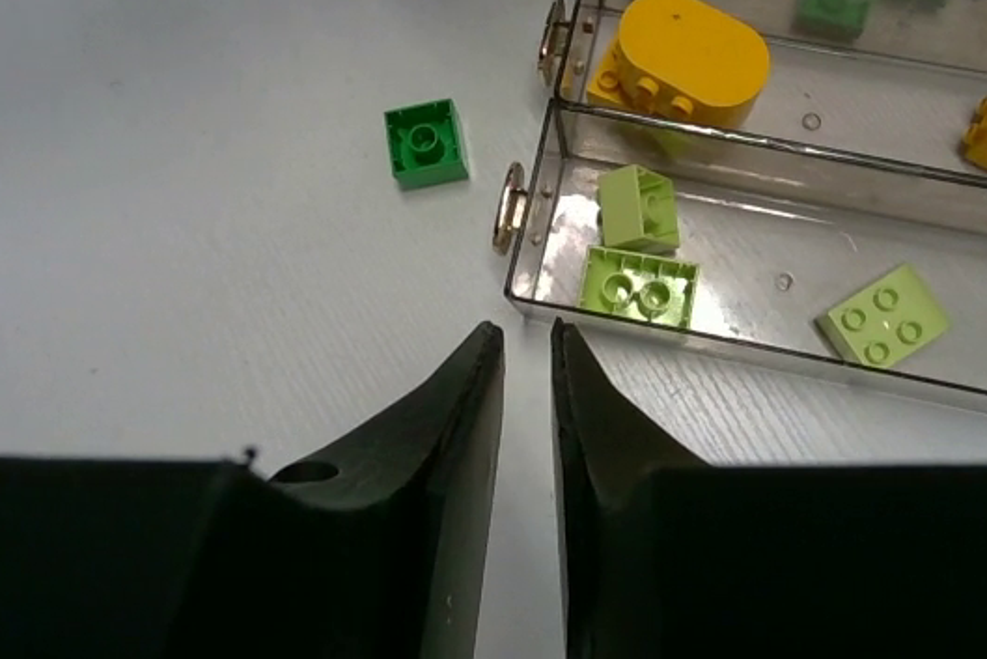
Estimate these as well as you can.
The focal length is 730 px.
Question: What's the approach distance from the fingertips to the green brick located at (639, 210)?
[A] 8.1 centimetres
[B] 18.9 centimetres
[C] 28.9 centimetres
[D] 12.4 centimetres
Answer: [D] 12.4 centimetres

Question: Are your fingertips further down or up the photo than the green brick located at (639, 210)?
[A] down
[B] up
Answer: [A] down

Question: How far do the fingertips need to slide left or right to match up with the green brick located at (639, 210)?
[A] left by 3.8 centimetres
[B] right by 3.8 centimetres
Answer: [B] right by 3.8 centimetres

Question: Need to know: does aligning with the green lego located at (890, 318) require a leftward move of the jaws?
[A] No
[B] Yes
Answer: [A] No

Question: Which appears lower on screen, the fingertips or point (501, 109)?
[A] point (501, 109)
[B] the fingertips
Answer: [B] the fingertips

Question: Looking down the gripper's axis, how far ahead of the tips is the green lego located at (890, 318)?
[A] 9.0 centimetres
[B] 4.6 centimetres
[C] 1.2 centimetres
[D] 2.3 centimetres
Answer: [A] 9.0 centimetres

